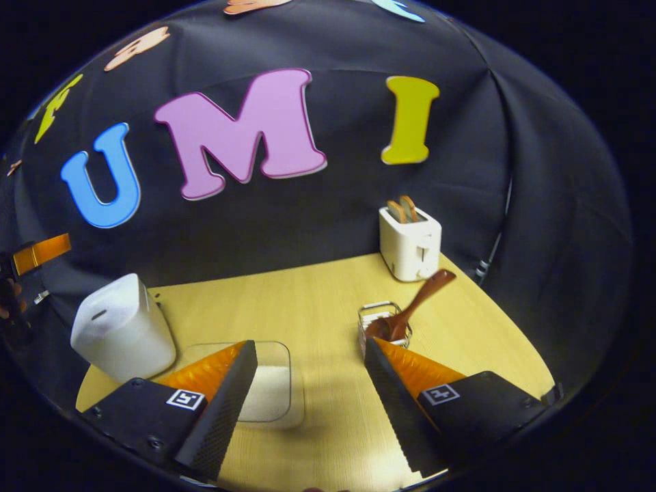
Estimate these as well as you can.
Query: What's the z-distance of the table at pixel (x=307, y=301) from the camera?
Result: 56.0 cm
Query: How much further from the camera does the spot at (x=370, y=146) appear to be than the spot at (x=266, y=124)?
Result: 11.0 cm
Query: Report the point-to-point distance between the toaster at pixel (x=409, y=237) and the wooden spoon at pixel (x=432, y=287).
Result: 24.2 cm
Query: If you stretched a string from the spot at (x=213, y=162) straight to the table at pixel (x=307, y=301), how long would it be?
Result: 45.6 cm
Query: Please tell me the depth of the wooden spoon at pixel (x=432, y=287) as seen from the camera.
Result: 28.8 cm
